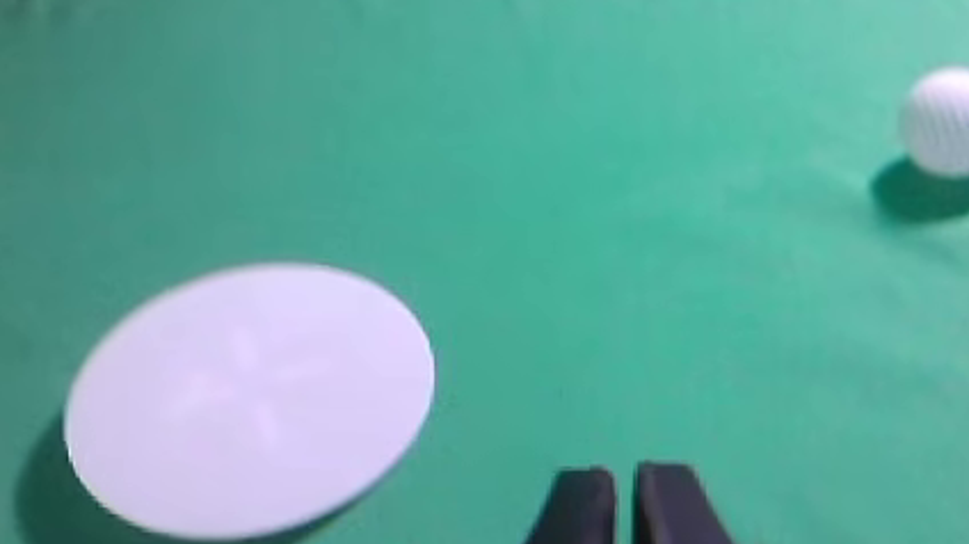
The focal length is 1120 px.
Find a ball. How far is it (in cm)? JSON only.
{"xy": [956, 110], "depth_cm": 41.0}
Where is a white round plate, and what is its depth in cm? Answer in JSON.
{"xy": [250, 398], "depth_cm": 38.2}
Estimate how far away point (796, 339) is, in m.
0.384
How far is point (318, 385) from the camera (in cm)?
38.6
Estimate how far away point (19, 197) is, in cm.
50.0
